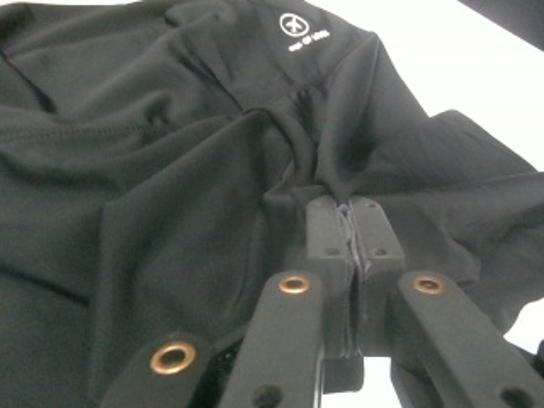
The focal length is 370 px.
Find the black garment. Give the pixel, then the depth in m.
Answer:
(155, 170), 0.167 m

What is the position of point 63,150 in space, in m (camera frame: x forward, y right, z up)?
(0.158, -0.085, 0.022)

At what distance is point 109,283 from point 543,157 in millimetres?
313

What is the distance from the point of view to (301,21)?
290 mm

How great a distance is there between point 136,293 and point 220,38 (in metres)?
0.19

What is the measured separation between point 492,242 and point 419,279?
0.15 metres

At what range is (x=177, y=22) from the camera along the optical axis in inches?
10.82

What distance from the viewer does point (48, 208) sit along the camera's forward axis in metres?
0.15

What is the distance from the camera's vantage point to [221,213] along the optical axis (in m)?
0.17

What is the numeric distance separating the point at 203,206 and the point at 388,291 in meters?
0.10

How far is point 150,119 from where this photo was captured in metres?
0.19

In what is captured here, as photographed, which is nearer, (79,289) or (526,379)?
(526,379)

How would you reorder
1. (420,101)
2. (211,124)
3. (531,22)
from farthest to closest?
1. (531,22)
2. (420,101)
3. (211,124)

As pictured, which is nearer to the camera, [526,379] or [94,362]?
[526,379]

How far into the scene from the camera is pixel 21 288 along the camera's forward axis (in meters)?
0.14

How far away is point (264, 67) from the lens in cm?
25.4

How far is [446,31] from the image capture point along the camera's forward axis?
0.38m

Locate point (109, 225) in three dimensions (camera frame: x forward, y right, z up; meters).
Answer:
(0.132, -0.056, -0.007)
